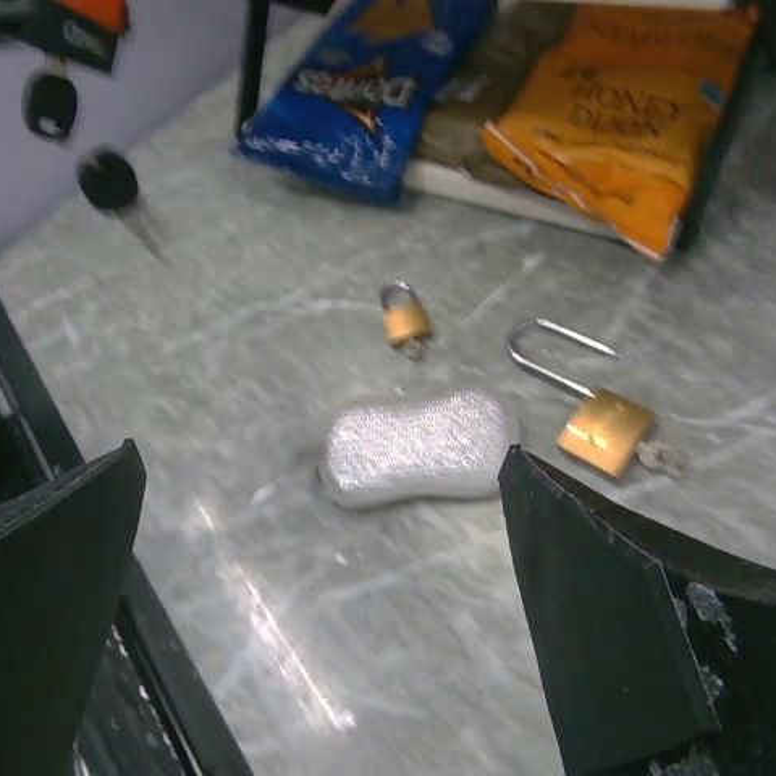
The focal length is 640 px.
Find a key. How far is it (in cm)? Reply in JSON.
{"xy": [49, 97], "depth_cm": 23.0}
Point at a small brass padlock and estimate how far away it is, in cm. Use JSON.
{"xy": [408, 327], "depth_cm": 54.1}
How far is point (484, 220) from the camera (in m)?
0.582
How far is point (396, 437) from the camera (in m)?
0.491
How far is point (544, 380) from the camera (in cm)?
49.4
